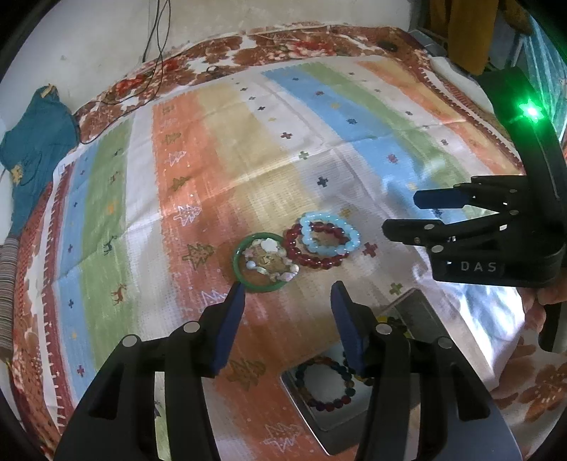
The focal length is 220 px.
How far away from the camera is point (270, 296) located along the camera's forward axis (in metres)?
0.233

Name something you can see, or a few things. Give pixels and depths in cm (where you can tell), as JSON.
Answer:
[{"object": "pearl-and-shell bracelet", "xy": [273, 262]}, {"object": "striped cloth", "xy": [213, 160], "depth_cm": 32.5}, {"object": "pale blue bead bracelet", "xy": [331, 236]}, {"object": "metal tray", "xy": [418, 301], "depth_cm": 16.4}, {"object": "dark multicoloured bead bracelet", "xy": [326, 387]}, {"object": "green bangle", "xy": [236, 267]}]

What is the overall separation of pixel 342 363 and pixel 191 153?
1.260ft

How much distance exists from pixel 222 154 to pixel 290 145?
0.112 meters

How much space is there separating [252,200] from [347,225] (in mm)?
128

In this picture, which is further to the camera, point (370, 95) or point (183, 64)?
point (183, 64)

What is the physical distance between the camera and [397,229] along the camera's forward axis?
0.145 metres

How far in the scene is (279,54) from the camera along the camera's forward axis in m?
0.555

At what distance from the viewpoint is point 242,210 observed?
0.281 meters

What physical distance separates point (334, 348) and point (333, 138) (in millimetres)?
314

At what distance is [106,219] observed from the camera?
0.908 ft

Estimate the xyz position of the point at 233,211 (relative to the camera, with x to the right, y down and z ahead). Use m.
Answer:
(-0.072, -0.029, 0.281)

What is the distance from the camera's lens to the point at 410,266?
23.5 cm

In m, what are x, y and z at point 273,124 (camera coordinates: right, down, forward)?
(-0.025, -0.200, 0.362)

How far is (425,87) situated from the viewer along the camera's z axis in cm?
50.6

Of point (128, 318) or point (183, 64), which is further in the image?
point (183, 64)

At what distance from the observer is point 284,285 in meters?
0.238

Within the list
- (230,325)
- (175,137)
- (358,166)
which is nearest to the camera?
(230,325)
